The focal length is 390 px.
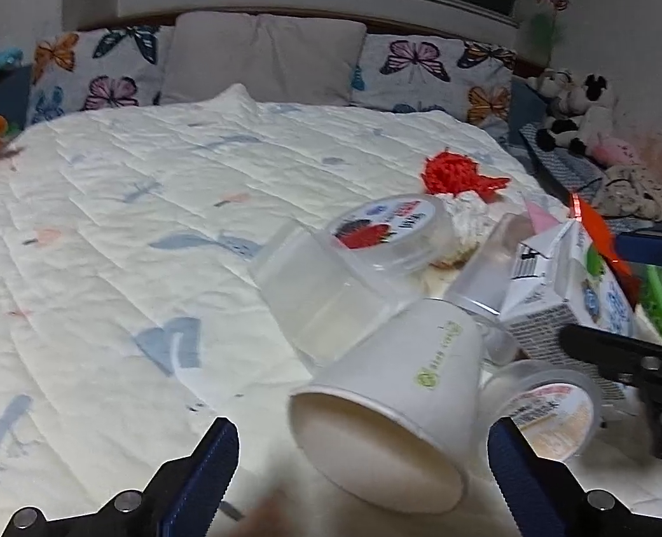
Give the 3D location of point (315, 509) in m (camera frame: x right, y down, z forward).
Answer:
(-0.008, 0.103, 0.146)

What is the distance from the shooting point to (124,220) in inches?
11.89

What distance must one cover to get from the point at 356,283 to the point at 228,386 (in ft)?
0.277

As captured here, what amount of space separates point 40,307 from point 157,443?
14.6 centimetres

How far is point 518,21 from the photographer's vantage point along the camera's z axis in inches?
65.27

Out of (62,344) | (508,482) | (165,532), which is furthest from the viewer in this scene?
(62,344)

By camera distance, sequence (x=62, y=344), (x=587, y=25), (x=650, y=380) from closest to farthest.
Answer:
(x=650, y=380)
(x=62, y=344)
(x=587, y=25)

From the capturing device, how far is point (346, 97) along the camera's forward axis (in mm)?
1127

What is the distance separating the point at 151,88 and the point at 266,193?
995 mm

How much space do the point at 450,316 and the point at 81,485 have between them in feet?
0.639

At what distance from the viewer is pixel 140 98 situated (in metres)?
1.035

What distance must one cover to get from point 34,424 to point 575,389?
0.886 ft

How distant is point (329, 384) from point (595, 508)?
3.81 inches

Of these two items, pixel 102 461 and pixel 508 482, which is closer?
pixel 508 482

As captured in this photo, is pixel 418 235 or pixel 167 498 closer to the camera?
pixel 167 498

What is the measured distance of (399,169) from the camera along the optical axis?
1.398 ft

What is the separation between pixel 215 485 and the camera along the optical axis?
87 mm

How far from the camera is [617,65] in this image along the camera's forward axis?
3.437ft

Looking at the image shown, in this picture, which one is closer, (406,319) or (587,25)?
(406,319)

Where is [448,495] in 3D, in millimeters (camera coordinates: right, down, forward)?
(46, 90, 132)

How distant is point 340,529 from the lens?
0.140 metres

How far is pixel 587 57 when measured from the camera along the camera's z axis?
3.932 feet

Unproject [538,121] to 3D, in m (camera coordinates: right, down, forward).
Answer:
(0.791, -0.605, 1.303)
